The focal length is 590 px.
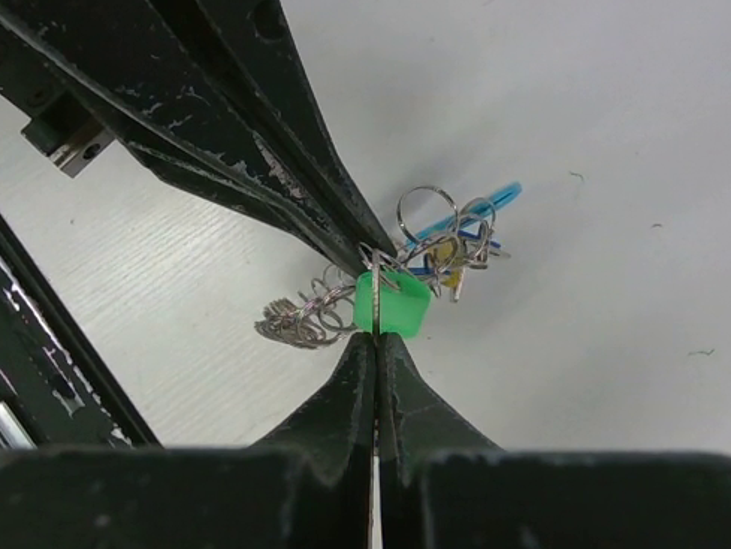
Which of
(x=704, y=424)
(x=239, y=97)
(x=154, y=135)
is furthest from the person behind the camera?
(x=704, y=424)

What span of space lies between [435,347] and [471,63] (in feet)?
0.58

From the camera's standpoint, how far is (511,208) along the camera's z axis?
359 millimetres

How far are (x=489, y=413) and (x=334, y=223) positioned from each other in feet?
0.77

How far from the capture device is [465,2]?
0.36 metres

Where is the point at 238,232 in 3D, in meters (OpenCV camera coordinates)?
(-0.077, -0.026, 0.360)

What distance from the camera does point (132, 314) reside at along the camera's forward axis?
35.9cm

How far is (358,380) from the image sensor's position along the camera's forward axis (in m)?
0.11

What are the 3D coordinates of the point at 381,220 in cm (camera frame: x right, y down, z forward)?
(1.0, -3.3, 36.0)

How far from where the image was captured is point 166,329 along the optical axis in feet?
1.18

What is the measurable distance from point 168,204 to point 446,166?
0.565 ft

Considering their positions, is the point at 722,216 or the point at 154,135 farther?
the point at 722,216

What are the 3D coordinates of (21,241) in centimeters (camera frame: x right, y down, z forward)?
(-21.0, -2.0, 36.1)

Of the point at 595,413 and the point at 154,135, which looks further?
the point at 595,413

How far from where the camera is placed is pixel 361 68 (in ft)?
1.19

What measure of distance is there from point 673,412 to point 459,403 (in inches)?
5.29

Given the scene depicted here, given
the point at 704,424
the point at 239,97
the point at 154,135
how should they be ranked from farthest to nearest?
the point at 704,424 → the point at 154,135 → the point at 239,97

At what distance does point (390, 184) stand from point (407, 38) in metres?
0.09

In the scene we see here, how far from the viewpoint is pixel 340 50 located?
1.188 ft

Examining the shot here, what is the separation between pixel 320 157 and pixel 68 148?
0.07m

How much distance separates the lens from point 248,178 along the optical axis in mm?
140

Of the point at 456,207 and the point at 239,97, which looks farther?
the point at 456,207

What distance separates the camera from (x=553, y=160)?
359mm
